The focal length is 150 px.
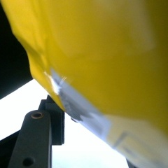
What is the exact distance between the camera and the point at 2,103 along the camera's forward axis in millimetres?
328

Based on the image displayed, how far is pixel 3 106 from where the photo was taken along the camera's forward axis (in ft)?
1.044

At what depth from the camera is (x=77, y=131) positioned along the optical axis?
236mm

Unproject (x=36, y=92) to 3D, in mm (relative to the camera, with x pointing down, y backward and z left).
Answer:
(19, -322, 103)

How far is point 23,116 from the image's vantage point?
28.4 centimetres

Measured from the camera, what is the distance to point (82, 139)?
8.93 inches

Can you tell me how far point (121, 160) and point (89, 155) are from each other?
0.133 feet

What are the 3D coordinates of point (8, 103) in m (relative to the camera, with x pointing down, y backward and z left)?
(0.043, -0.322, 0.167)

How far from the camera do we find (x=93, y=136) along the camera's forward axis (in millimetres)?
226

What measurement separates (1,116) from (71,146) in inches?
6.75

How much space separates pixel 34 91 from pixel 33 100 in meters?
0.027

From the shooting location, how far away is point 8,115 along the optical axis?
0.969 feet

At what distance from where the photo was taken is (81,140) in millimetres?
225
